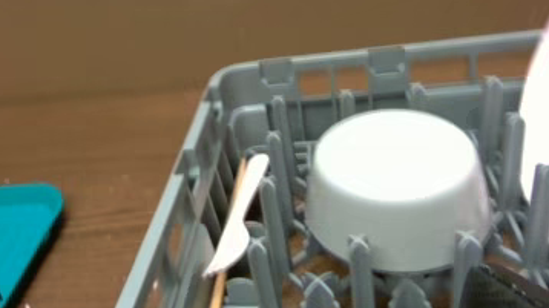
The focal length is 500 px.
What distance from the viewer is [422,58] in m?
0.421

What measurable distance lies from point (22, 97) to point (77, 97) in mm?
91

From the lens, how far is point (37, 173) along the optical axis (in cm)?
53.8

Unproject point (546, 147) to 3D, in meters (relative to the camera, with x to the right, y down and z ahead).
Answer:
(0.176, -0.005, 0.340)

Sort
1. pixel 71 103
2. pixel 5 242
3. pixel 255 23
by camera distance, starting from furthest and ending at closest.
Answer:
1. pixel 71 103
2. pixel 255 23
3. pixel 5 242

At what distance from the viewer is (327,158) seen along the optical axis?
32.1 centimetres

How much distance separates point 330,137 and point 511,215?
0.454ft

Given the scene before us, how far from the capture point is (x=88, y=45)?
2.120 feet

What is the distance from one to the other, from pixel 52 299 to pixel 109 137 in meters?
0.247

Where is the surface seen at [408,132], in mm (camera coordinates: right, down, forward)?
(84, -14, 325)

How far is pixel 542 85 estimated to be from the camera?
0.353 metres

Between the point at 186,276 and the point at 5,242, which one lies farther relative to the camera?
the point at 5,242

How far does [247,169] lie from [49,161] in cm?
26.5

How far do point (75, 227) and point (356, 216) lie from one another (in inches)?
10.98

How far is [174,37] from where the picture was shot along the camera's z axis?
2.057 ft

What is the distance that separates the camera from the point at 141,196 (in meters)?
0.475

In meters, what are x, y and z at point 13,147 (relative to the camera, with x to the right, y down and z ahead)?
(-0.327, -0.007, 0.597)

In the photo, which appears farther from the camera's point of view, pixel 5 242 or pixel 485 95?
pixel 5 242

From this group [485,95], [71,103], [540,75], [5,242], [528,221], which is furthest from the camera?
[71,103]

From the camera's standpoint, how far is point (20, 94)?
0.705m

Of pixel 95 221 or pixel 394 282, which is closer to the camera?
pixel 394 282

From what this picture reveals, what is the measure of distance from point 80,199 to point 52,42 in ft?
0.921

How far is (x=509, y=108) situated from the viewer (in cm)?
41.6
